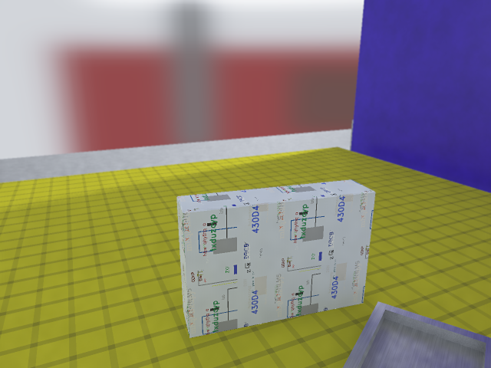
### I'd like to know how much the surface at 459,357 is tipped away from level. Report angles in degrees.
0°

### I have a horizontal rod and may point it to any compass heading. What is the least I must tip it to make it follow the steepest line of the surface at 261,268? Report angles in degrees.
90°

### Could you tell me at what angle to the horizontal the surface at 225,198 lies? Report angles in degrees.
0°

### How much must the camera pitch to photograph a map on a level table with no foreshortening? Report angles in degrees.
72°

